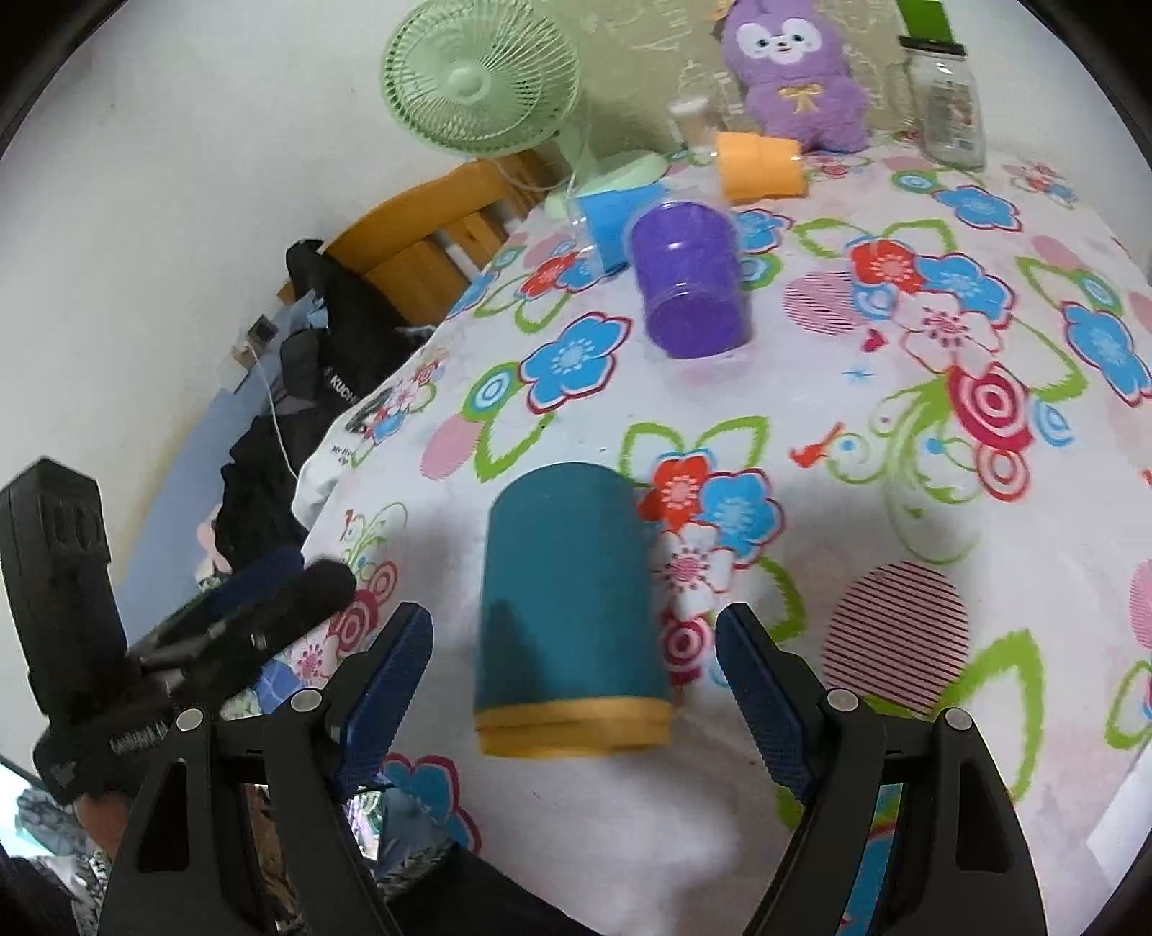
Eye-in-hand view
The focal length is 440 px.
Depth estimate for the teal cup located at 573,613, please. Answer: 5.4 inches
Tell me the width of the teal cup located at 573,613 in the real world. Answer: 2.4 inches
